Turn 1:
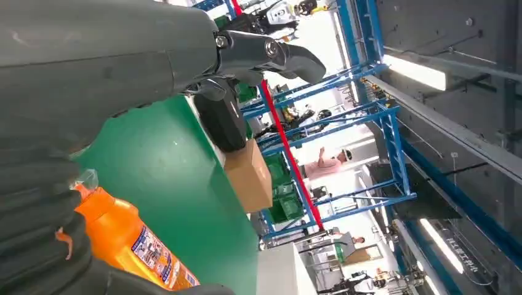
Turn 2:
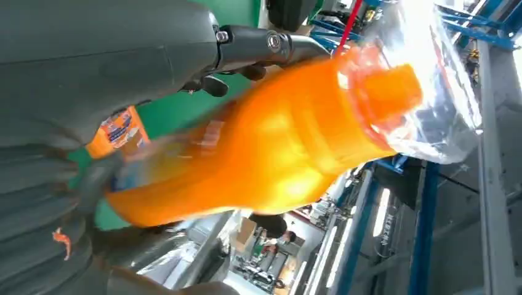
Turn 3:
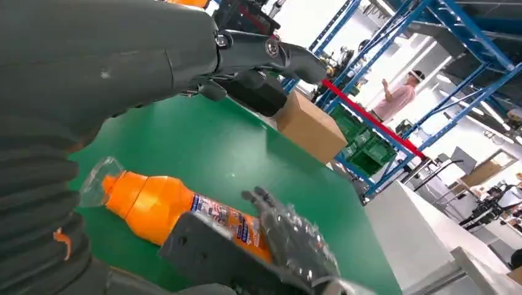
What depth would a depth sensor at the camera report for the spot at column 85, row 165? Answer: 0.3 m
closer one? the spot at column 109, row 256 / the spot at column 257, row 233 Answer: the spot at column 109, row 256
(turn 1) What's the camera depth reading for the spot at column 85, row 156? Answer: 0.4 m
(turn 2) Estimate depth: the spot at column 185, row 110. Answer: 0.6 m
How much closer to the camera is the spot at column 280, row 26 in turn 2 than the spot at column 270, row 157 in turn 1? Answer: 2.0 m
